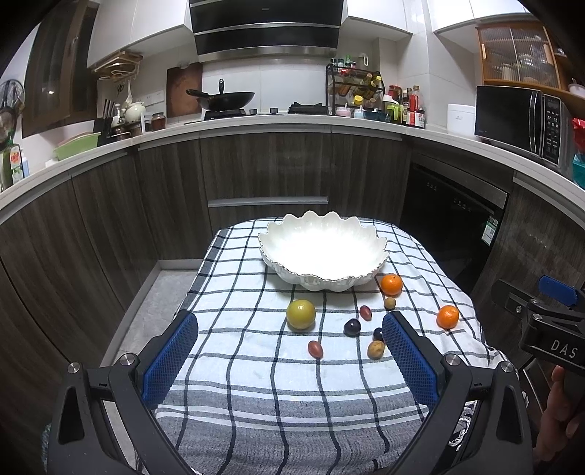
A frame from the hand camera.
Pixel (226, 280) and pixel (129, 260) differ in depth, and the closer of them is pixel (226, 280).
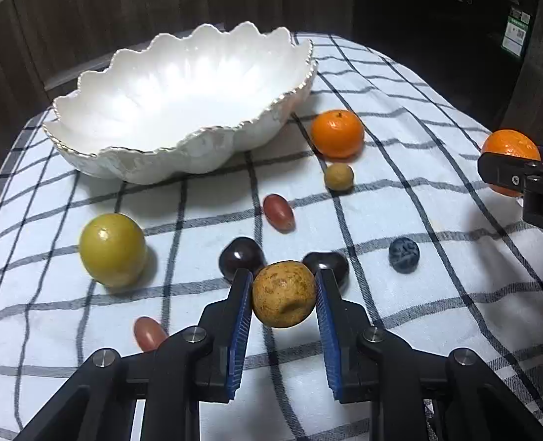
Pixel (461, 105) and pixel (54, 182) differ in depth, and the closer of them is pixel (54, 182).
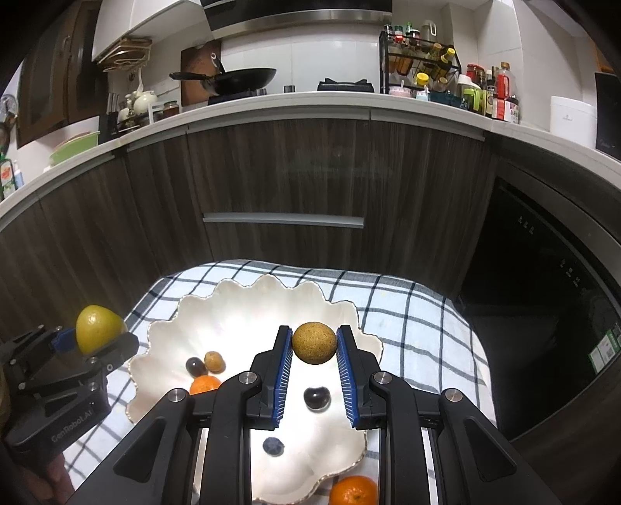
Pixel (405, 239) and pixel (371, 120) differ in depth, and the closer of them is pixel (371, 120).
